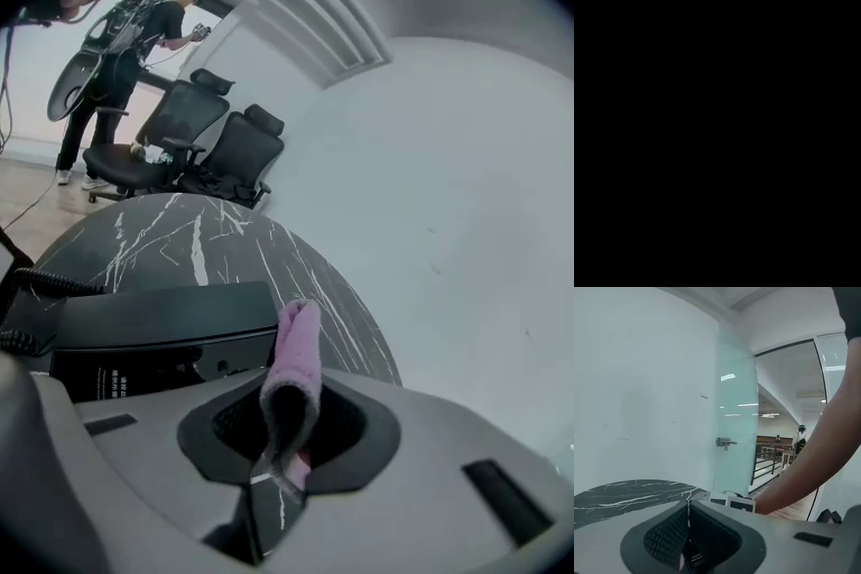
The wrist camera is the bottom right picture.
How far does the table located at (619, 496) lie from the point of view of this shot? About 38.4cm.
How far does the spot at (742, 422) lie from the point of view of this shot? About 147.6cm.
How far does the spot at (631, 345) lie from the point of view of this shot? About 60.4cm.
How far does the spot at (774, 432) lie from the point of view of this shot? About 499.1cm.
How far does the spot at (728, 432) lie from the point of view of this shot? About 129.4cm.
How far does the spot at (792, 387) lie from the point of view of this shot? About 303.0cm.
